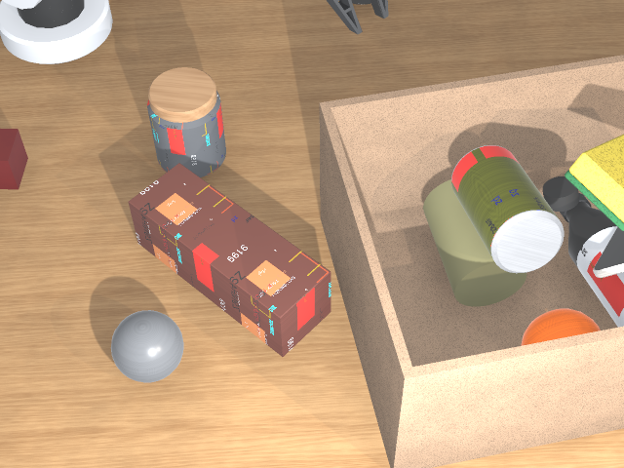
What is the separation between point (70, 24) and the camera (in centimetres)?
120.8

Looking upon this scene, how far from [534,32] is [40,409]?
2.433ft

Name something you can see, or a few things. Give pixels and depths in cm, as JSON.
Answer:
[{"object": "box", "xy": [232, 258], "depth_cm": 94.5}, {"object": "can", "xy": [507, 210], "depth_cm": 85.7}]

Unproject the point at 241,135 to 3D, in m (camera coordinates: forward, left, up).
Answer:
(1.140, 0.081, 0.113)

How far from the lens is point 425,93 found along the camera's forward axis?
937mm

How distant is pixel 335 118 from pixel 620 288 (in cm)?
30.2

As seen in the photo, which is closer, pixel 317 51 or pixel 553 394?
pixel 553 394

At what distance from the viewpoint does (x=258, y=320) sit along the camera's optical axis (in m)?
0.942

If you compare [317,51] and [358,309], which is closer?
[358,309]

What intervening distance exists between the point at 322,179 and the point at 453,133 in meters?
0.138

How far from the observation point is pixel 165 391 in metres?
0.936

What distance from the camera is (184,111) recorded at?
1.019 m

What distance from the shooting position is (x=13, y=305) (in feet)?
3.275

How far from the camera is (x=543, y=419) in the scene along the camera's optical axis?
2.811 ft

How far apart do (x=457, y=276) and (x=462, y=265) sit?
0.038 ft

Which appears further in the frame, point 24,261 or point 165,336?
point 24,261

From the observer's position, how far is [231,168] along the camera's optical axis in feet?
3.638

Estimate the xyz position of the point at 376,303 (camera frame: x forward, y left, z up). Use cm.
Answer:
(81.1, -5.3, -5.7)
